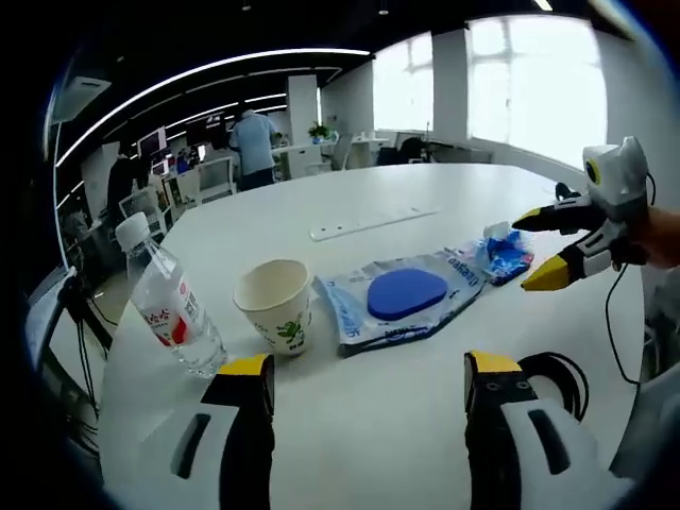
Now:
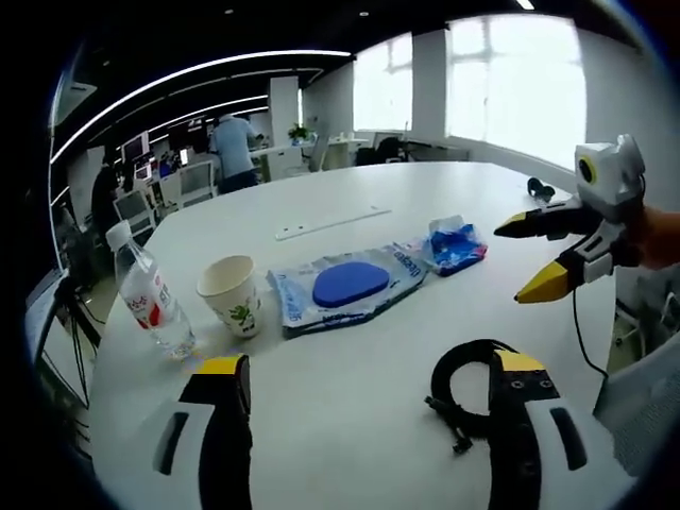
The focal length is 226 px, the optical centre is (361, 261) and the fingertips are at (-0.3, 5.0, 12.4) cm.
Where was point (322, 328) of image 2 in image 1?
[383, 345]
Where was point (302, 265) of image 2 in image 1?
[352, 271]
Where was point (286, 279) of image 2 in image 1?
[335, 287]
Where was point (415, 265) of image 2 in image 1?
[473, 273]
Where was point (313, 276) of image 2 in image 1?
[366, 284]
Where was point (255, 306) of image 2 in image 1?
[306, 321]
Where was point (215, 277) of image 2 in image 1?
[258, 286]
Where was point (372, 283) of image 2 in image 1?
[431, 292]
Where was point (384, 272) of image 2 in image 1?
[441, 280]
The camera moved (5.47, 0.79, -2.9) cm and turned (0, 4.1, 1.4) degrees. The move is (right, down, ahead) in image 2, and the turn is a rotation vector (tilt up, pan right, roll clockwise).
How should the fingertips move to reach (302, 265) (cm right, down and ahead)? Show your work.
In image 1: (352, 271)
Lens distortion: small
With the camera's turn undone = (352, 271) rotated by (0, -4.1, -1.4) degrees = (336, 271)
Shift in x = 336 - 302 = 34 px
Pixels from centre = 336 - 361 = -25 px
Depth = (focal length * move right - pixels from centre * move ahead) / shift = (226 * 5.47 - (-25) * (-2.9)) / 34 = (1236.22 - 72.5) / 34 = 1163.72 / 34 = 34.2 cm
Right of the camera ~ -9.1 cm
Down from the camera ~ 0.5 cm
Offset = (right, down, depth) - fingertips = (-9.1, 0.5, 34.2) - (-0.3, 5.0, 12.4) = (-8.8, -4.5, 21.8) cm
Between the fingers? no
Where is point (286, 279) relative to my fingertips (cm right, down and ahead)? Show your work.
In image 1: (335, 287)
Lens distortion: too large to triangulate
Depth ~ 30.8 cm
Right of the camera ~ -10.7 cm
Down from the camera ~ 2.6 cm
Offset = (right, down, depth) - fingertips = (-10.7, 2.6, 30.8) - (-0.3, 5.0, 12.4) = (-10.4, -2.4, 18.4) cm
Between the fingers? no
